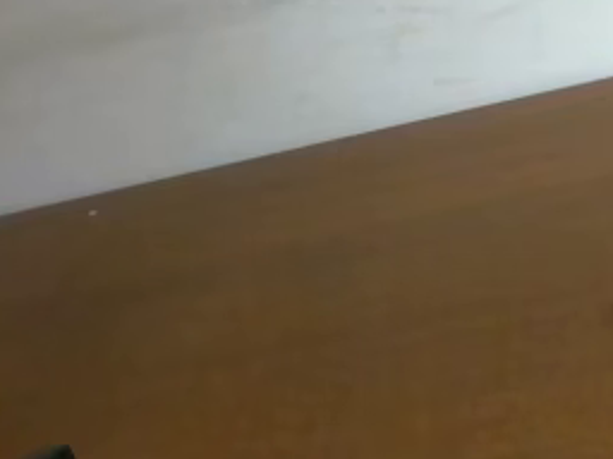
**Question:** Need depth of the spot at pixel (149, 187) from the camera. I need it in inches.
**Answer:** It's 27.3 inches away.

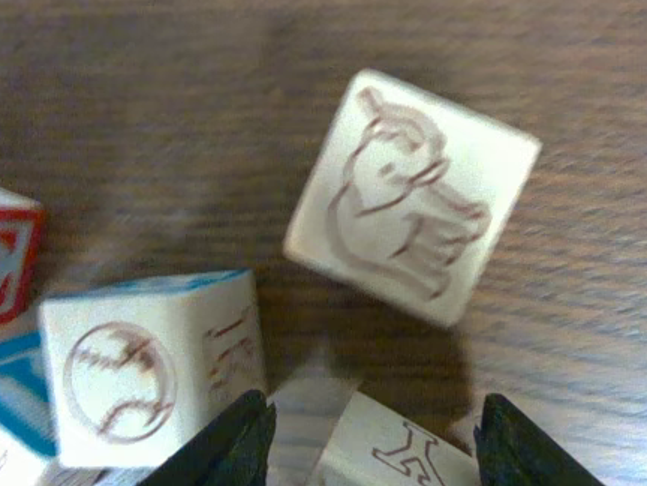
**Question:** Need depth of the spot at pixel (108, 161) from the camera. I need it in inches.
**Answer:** It's 4.8 inches away.

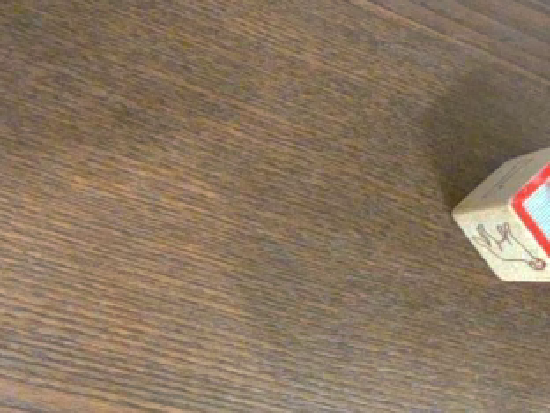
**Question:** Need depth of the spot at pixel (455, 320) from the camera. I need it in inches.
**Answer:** It's 7.4 inches away.

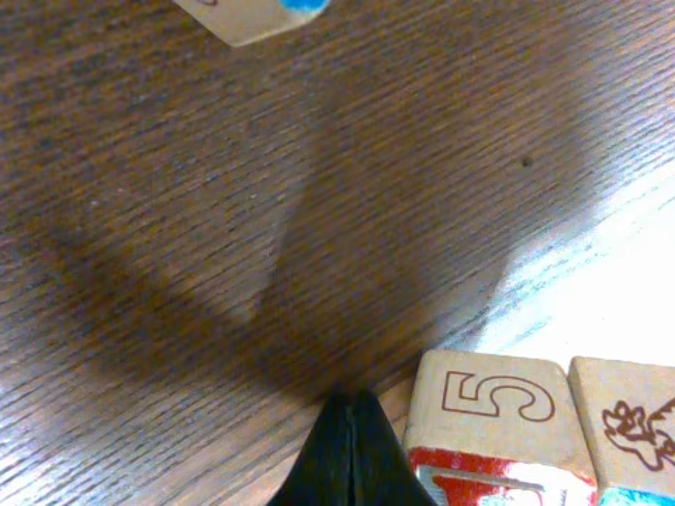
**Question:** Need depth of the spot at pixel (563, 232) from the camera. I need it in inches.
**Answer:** It's 4.3 inches away.

